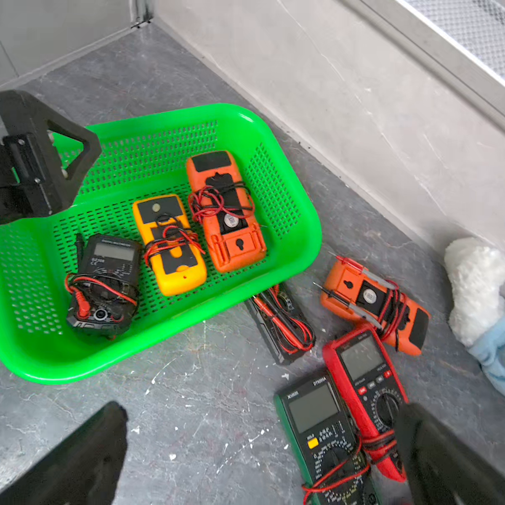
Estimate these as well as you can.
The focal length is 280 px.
How far is the black multimeter seen at (106, 284) in front of your fingers, counting only the direction they point? Give it in cm. Answer: 22.0cm along the approach axis.
Would you say the green basket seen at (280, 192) is less than 84cm from the gripper's fingertips? Answer: yep
need to line up on the green multimeter seen at (315, 419), how much each way
Give it in cm. Answer: That's 6.1cm to the right and 25.7cm down.
How far in front of the tool tip does the orange multimeter seen at (224, 210) sit along the gripper's pointing direction, ignoring sideways offset? Give it in cm. Answer: About 32.2cm, forward only.
What distance lies between the red multimeter seen at (363, 371) and the tips of the gripper? Give it in cm. Answer: approx 33.6cm
Based on this wrist cam shot, is the black multimeter seen at (106, 284) left of where the TCP is now? Answer: yep
How far is the yellow multimeter seen at (169, 244) from the end of the gripper fingers? Give it in cm. Answer: Around 31.8cm, I'd say.
